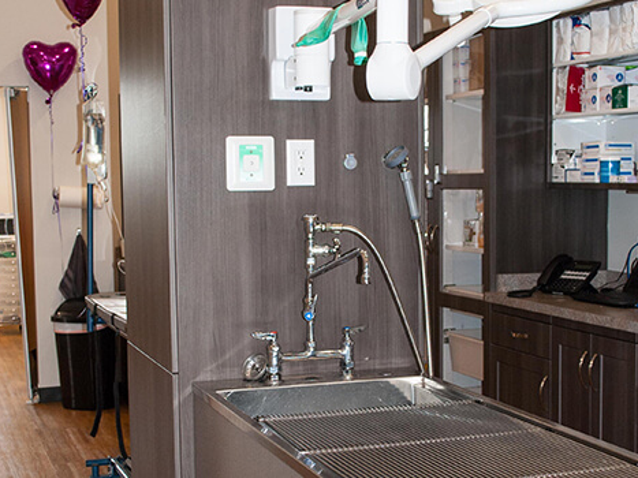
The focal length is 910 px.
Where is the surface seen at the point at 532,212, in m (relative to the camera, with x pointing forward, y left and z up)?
(4.37, -1.03, 0.13)

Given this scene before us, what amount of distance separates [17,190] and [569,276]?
369cm

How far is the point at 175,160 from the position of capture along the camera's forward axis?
2.35m

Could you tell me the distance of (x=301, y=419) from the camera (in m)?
2.05

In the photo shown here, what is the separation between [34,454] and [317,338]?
9.58 ft

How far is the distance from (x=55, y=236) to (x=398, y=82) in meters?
4.92

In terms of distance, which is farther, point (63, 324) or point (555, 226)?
point (63, 324)

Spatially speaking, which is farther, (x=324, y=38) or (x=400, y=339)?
(x=400, y=339)

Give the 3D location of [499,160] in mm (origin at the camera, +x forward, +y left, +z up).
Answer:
(4286, -853, 372)

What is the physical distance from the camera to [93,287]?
562cm

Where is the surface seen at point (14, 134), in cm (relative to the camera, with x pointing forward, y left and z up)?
(602, 199, 68)

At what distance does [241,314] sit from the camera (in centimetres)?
242

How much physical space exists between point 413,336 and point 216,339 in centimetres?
56

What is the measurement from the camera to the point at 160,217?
246 cm

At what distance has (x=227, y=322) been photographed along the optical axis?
7.91ft

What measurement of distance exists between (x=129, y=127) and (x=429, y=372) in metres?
1.19

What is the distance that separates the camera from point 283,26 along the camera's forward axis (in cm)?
235

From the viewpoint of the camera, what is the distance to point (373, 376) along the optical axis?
240 cm

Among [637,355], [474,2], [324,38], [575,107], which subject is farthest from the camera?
[575,107]

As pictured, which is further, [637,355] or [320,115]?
[637,355]

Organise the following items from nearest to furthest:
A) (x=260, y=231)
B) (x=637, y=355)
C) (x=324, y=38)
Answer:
(x=324, y=38) → (x=260, y=231) → (x=637, y=355)

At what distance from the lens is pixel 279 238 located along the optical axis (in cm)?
245

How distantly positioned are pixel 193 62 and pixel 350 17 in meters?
0.77
